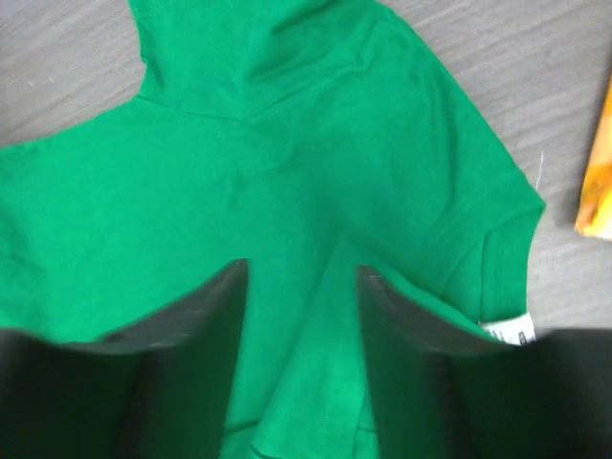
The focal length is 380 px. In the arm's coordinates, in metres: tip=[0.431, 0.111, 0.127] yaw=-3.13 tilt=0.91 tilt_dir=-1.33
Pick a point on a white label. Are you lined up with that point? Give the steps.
White label: pixel (517, 332)
Going straight down, the gripper lands at: (346, 257)
Error right in the image ≈ 0.104 m
Error up in the image ≈ -0.041 m
Image right, in the arm's axes = (cos(yaw), sin(yaw)) = (cos(-3.13), sin(-3.13)) = (-1.000, -0.012)
Image up, in the arm's axes = (-sin(yaw), cos(yaw)) = (0.012, -1.000)
Move = error right · image right + error up · image up = 0.104 · (-1.000, -0.012) + (-0.041) · (0.012, -1.000) = (-0.104, 0.040) m
New position = tip + move = (0.431, 0.111) + (-0.104, 0.040) = (0.327, 0.151) m
Distance to move = √((-0.104)² + 0.040²) = 0.111 m
Lined up (within 0.02 m)? 0.111 ≥ 0.02, so no
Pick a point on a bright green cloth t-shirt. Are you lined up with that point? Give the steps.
Bright green cloth t-shirt: pixel (296, 138)
Going straight down, the gripper lands at: (346, 257)
Error right in the image ≈ -0.032 m
Error up in the image ≈ 0.079 m
Image right, in the arm's axes = (cos(yaw), sin(yaw)) = (cos(-3.13), sin(-3.13)) = (-1.000, -0.012)
Image up, in the arm's axes = (-sin(yaw), cos(yaw)) = (0.012, -1.000)
Move = error right · image right + error up · image up = -0.032 · (-1.000, -0.012) + 0.079 · (0.012, -1.000) = (0.033, -0.079) m
New position = tip + move = (0.431, 0.111) + (0.033, -0.079) = (0.464, 0.032) m
Distance to move = √(0.033² + (-0.079)²) = 0.086 m
Lined up (within 0.02 m)? 0.086 ≥ 0.02, so no
